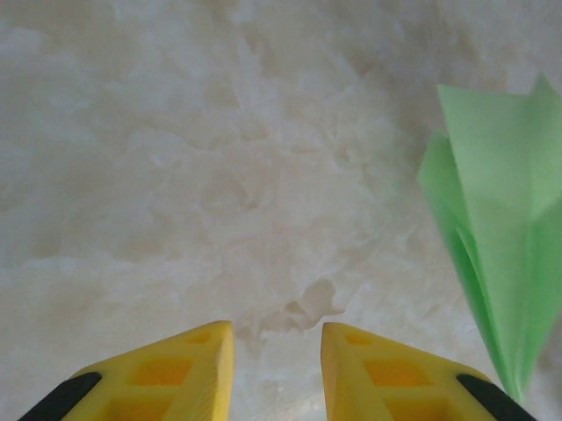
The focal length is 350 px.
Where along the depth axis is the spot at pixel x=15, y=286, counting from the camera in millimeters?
Around 155 mm
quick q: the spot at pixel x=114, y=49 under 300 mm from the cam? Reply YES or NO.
YES
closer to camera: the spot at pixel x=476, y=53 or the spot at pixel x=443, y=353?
The spot at pixel x=443, y=353
